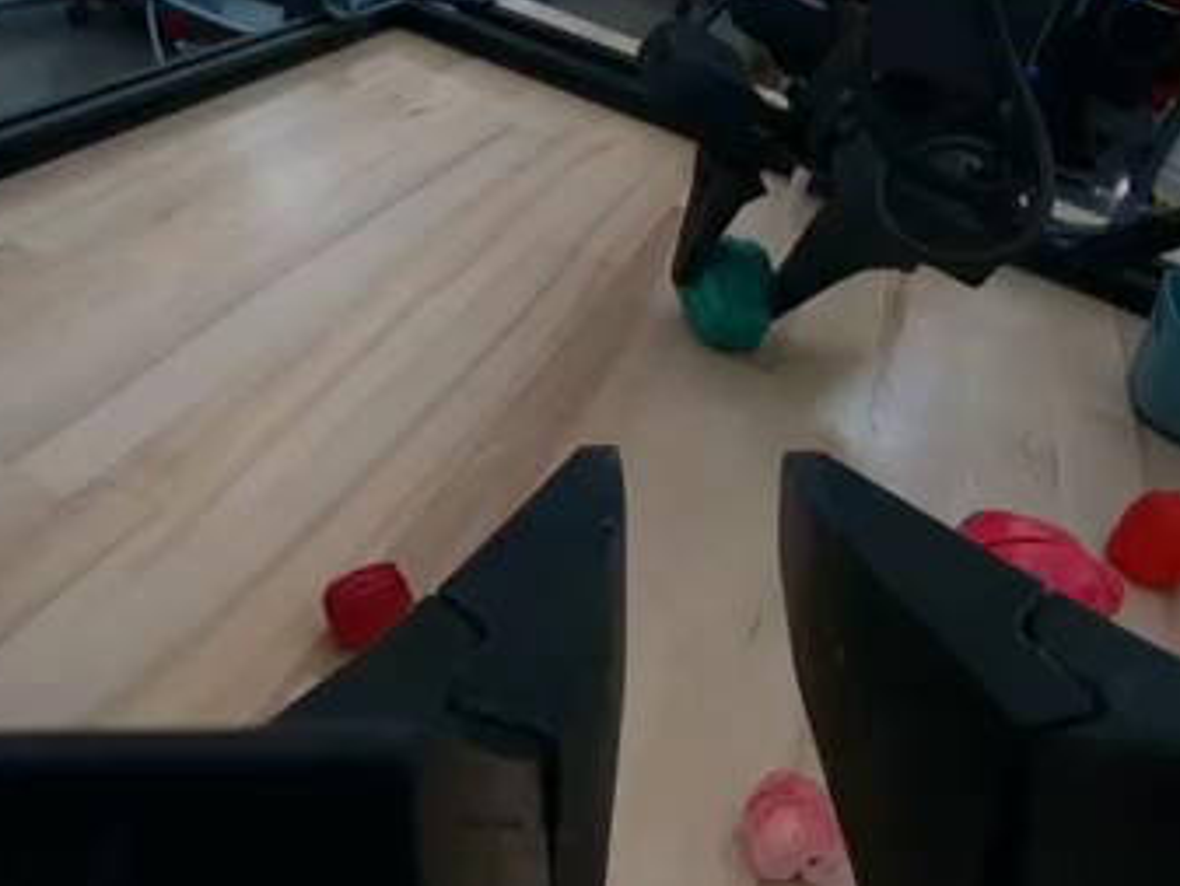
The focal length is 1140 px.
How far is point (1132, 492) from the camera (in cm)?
53.7
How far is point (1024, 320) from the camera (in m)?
0.68
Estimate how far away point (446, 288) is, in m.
0.52
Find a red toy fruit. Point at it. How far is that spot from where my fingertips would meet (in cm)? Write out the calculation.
Where the fingertips would meet: at (705, 514), depth ≈ 11.0 cm
Red toy fruit: at (369, 597), depth ≈ 32.6 cm
Forward = object depth - fingertip depth = 32.6 - 11.0 = 21.6 cm
Right of the fingertips ≈ -7.6 cm
Down from the fingertips ≈ 6.2 cm
Distance = √(forward² + right² + down²) = √(21.6² + (-7.6)² + 6.2²) = 23.7 cm
